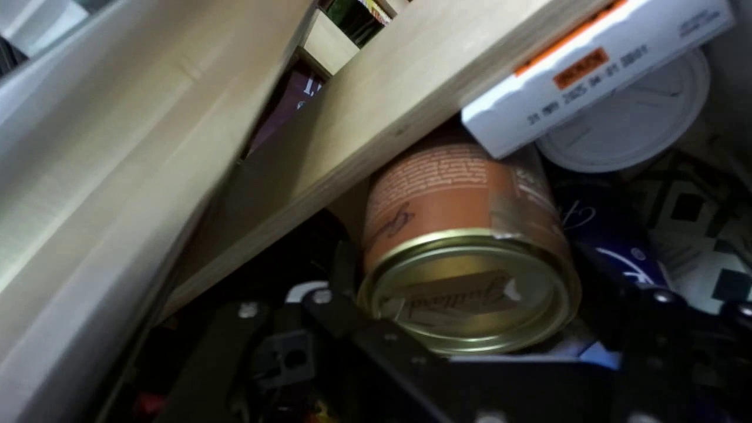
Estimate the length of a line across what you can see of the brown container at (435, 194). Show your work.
Actual span ≈ 6.9 cm
Edge pixels: (363, 276), (559, 212)
Span in pixels = √((559 - 363)² + (276 - 212)²) = 206 px
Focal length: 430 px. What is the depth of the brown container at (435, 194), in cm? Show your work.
Distance from the camera = focal length · actual span / span in pixels = 430 · 6.9 / 206 = 14.4 cm
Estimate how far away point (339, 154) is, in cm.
17.5
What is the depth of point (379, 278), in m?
0.141
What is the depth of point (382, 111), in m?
0.167
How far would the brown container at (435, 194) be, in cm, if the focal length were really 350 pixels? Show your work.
Distance from the camera = focal length · actual span / span in pixels = 350 · 6.9 / 206 = 11.7 cm
